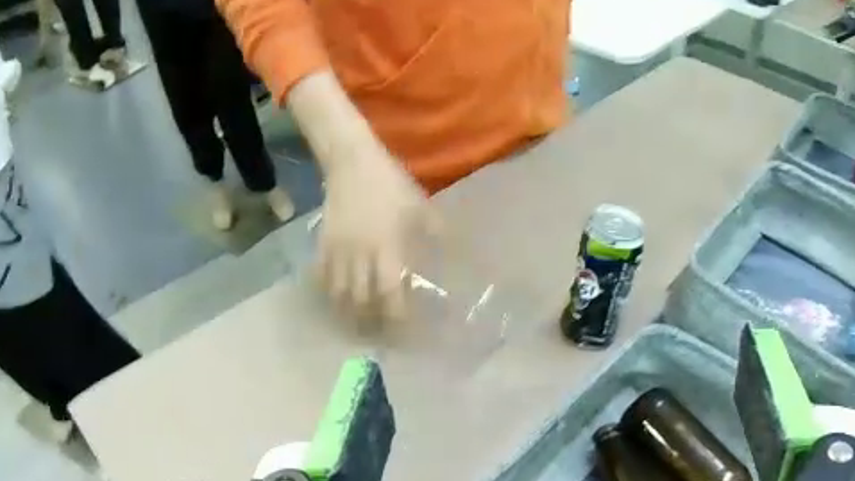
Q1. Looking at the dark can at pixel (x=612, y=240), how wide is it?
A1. That'd be about 5.1 cm.

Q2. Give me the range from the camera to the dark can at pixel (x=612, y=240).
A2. About 54.2 cm from the camera.

